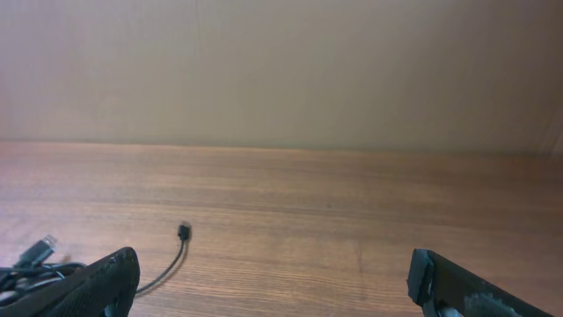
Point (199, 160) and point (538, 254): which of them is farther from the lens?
point (199, 160)
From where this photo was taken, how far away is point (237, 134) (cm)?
around 64.7 cm
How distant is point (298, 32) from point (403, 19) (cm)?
around 19.2 cm
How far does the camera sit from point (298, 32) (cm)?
around 54.3 cm
